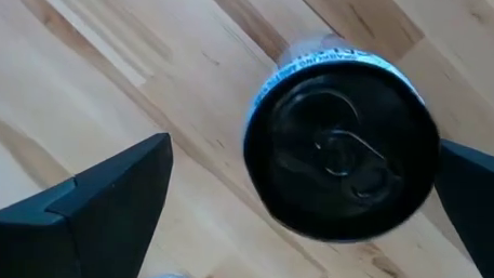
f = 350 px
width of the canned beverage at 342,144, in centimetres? The width across the canned beverage at 342,144 works out to 5.7 centimetres.
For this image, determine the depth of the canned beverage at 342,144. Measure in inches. The estimated depth of the canned beverage at 342,144 from the camera is 4.0 inches.
